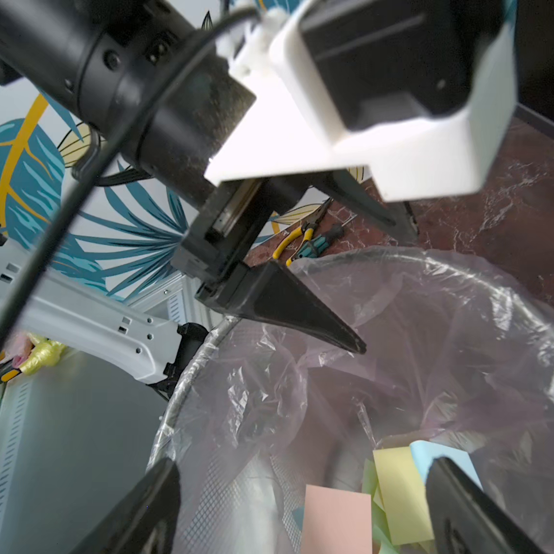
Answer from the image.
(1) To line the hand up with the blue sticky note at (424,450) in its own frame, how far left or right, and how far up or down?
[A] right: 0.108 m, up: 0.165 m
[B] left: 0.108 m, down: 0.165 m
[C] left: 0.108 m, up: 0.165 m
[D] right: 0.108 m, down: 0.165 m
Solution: D
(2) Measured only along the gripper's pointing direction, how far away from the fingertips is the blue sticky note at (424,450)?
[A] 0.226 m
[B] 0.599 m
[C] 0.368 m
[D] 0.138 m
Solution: D
